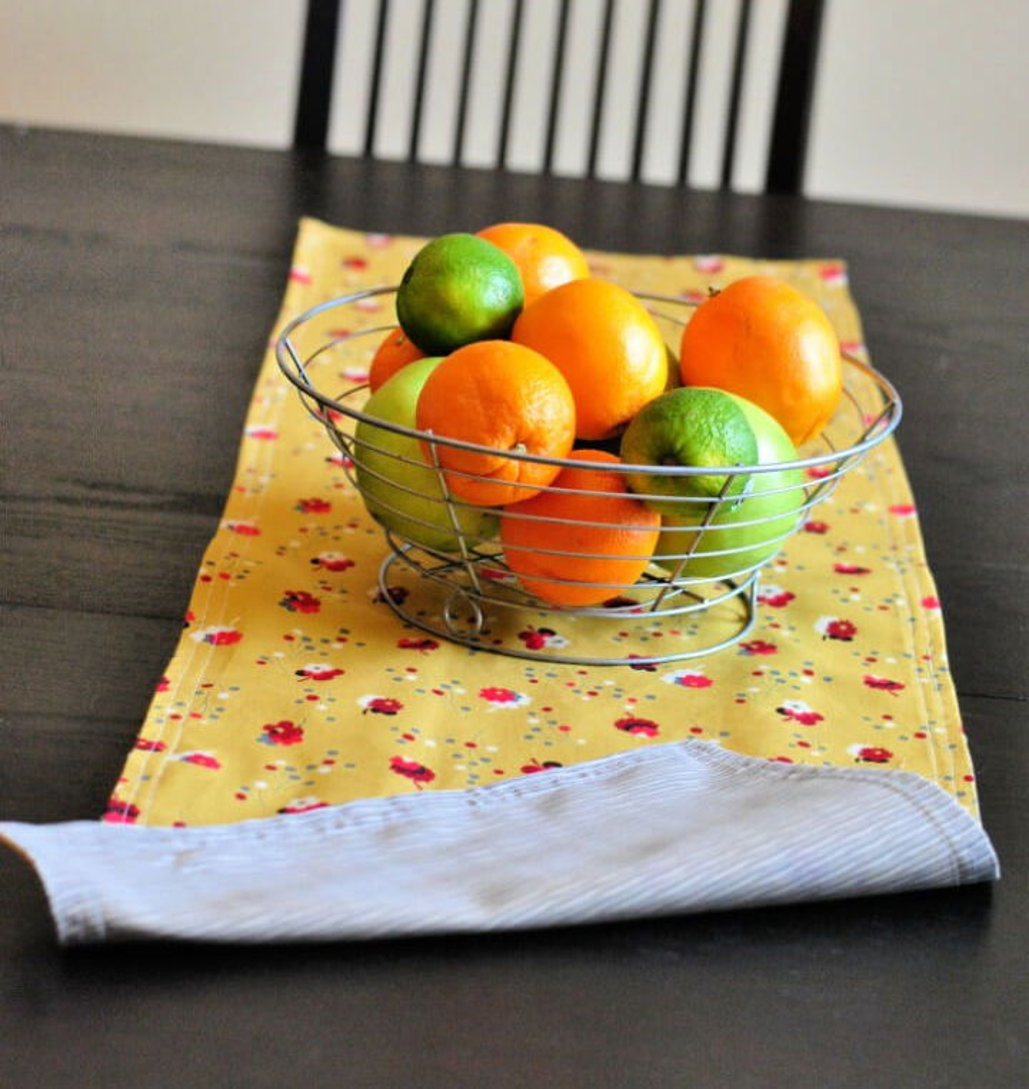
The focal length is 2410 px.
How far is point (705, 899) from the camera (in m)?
0.932
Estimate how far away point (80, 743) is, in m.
1.022
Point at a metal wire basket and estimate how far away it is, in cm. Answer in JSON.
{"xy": [478, 558], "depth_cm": 111.8}
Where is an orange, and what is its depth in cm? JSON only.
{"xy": [766, 353], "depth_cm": 112.2}
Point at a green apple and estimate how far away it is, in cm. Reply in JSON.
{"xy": [409, 476], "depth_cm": 110.4}
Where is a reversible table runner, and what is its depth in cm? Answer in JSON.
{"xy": [472, 713], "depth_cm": 107.3}
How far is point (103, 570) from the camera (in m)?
1.168
